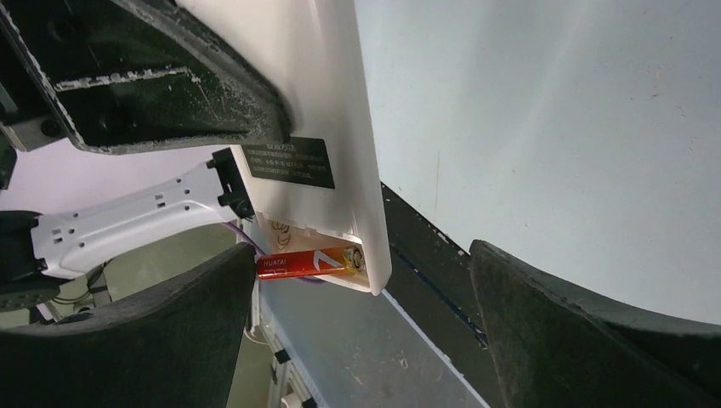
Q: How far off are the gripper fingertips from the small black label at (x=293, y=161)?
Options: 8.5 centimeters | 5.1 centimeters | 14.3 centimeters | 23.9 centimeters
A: 5.1 centimeters
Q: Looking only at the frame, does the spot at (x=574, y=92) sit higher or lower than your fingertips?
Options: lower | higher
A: higher
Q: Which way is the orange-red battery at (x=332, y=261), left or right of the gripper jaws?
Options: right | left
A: left
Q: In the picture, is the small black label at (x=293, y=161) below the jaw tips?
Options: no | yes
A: no
